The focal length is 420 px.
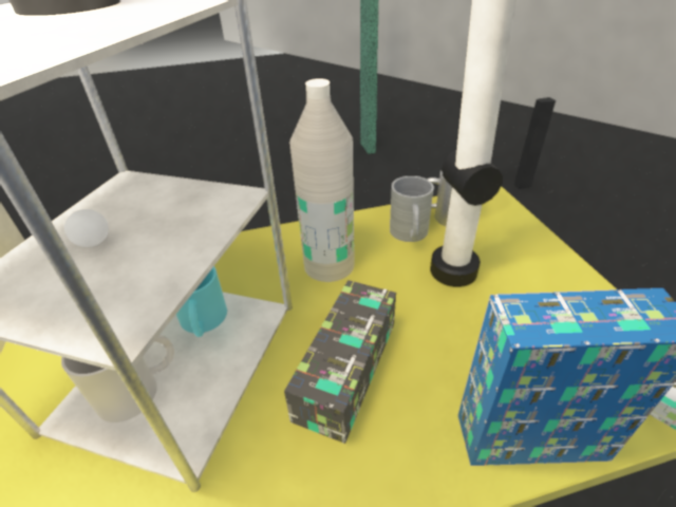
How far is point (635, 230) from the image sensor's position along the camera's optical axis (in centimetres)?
194.1

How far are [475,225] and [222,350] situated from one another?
1.354 feet

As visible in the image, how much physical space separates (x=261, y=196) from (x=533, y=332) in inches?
13.13

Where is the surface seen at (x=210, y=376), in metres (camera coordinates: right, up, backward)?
(-0.170, -0.165, -0.567)

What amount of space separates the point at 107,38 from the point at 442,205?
0.629 metres

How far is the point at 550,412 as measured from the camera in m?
0.402

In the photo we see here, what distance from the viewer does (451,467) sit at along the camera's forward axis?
471mm

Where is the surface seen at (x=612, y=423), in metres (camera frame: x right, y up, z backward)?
(0.270, -0.167, -0.416)

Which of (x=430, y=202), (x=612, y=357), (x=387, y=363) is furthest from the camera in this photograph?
(x=430, y=202)

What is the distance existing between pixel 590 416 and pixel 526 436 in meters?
0.064

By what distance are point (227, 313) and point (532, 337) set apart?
453 mm

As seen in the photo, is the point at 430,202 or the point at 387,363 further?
the point at 430,202

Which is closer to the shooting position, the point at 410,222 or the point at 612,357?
the point at 612,357

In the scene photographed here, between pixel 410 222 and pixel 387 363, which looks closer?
pixel 387 363

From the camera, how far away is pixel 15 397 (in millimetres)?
560

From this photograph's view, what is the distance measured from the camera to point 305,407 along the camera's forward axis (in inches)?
18.80

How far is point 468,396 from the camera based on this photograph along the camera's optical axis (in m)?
0.468

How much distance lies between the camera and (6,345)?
0.628 meters

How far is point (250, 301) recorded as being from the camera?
0.672 metres

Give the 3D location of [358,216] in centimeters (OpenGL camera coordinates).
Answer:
(4.2, 7.6, -85.7)

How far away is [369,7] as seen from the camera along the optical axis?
213.1 cm

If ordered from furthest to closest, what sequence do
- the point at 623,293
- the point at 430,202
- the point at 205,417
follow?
the point at 430,202 → the point at 205,417 → the point at 623,293

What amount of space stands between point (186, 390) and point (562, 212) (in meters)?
2.033
